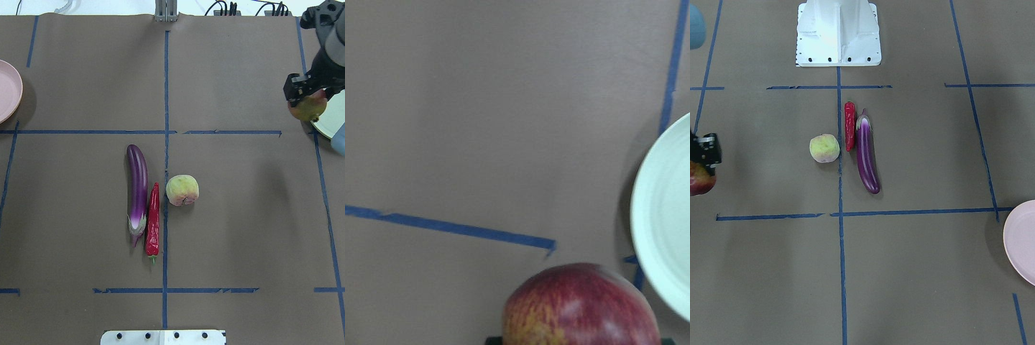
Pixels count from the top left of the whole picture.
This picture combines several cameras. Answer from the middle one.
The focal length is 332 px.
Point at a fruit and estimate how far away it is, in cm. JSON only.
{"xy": [581, 305], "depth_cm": 14.6}
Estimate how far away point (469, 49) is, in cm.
35.4
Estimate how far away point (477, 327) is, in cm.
33.5
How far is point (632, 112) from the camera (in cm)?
35.5
